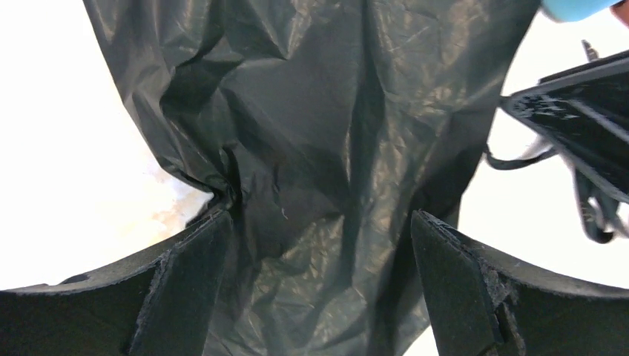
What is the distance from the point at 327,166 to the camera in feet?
0.578

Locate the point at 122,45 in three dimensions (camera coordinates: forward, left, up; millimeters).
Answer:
(164, 102, 68)

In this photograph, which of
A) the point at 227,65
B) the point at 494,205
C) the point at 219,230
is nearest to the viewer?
the point at 219,230

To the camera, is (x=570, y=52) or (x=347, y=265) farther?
(x=570, y=52)

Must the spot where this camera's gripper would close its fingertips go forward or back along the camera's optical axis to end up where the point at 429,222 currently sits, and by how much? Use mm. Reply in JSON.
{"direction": "back", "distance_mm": 21}

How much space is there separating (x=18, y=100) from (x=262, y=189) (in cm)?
13.9

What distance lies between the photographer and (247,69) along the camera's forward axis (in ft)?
0.538

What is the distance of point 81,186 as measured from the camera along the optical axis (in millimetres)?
179

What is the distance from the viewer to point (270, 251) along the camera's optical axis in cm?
18.0

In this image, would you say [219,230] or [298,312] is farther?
[298,312]

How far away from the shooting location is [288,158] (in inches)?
6.80

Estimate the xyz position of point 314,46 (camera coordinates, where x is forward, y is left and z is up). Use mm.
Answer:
(169, 3, 70)

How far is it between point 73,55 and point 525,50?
15.78 inches

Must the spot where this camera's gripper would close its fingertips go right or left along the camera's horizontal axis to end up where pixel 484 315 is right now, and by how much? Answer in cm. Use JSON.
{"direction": "right", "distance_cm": 4.3}

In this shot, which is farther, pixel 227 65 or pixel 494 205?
pixel 494 205

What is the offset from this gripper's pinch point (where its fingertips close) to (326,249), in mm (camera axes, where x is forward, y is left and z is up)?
(34, -4, -22)

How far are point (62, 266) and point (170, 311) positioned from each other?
5.08 inches

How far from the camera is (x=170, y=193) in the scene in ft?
0.647

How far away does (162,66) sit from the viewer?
0.155m

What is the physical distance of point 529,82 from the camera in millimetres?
341

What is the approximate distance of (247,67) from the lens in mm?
164

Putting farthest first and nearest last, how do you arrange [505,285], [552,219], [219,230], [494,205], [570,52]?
[570,52], [552,219], [494,205], [219,230], [505,285]

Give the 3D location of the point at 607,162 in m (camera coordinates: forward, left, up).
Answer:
(0.149, -0.136, 0.007)

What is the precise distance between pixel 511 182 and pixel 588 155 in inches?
6.90

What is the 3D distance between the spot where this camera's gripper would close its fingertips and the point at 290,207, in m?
0.033

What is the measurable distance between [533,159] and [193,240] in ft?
1.156

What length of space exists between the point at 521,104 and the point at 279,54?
137 mm
